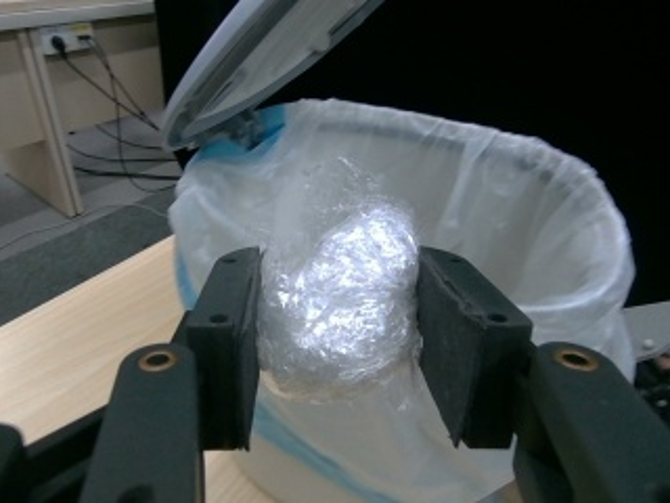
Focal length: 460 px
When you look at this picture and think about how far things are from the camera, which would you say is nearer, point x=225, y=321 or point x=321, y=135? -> Point x=225, y=321
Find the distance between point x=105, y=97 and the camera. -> Around 60.0 inches
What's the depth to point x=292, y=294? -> Around 4.4 inches
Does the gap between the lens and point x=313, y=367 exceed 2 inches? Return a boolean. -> True
